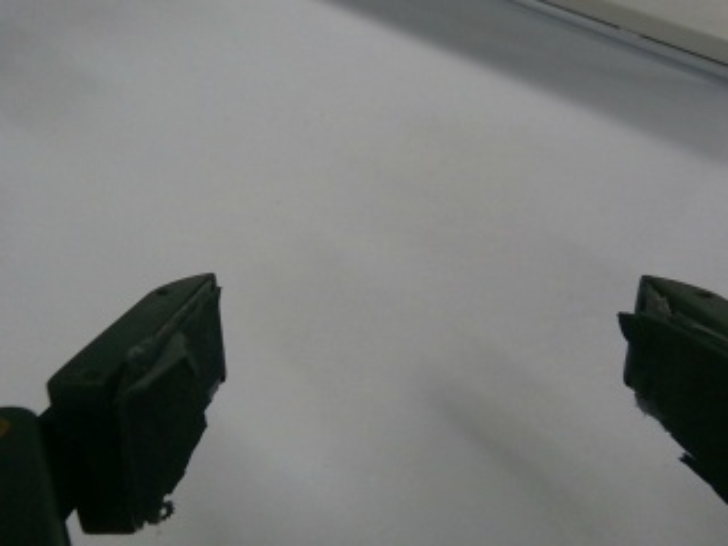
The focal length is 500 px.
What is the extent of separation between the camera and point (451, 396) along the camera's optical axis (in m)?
0.162

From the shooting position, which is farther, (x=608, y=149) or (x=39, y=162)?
(x=39, y=162)

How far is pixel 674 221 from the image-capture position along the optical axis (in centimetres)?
17.9

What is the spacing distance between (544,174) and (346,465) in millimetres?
133

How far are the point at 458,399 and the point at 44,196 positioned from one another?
0.200 meters

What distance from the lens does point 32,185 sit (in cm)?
22.8

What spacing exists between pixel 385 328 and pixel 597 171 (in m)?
0.105

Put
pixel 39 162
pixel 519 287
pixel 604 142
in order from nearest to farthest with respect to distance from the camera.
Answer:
1. pixel 519 287
2. pixel 604 142
3. pixel 39 162

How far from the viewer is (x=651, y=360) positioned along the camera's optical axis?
83mm

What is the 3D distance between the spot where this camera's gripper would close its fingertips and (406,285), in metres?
0.070

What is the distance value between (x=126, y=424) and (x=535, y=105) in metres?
0.203

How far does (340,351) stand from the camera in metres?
0.174

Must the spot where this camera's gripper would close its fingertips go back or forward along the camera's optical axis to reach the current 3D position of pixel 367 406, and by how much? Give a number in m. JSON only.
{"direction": "forward", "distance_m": 0.052}

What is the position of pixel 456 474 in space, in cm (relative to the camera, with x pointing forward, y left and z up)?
(15.1, -2.8, -6.2)

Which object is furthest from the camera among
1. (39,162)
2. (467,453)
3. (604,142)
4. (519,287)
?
(39,162)

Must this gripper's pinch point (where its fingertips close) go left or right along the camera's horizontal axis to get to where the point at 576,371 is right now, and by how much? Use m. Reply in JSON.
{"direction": "right", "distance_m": 0.057}

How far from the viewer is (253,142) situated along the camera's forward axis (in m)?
0.223

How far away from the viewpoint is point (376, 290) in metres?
0.182

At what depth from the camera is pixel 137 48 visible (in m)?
0.264

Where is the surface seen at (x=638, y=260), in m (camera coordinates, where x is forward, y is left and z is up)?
(0.174, -0.099, 0.005)

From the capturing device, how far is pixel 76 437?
6.4 cm

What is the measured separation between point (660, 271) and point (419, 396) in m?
0.096

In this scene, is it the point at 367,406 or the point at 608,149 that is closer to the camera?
the point at 367,406

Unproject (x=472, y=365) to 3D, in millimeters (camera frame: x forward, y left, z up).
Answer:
(165, -36, -31)

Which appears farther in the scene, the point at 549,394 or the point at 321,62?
the point at 321,62

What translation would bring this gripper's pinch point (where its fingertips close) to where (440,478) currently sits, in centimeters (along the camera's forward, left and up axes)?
(3.9, -1.1, -5.7)
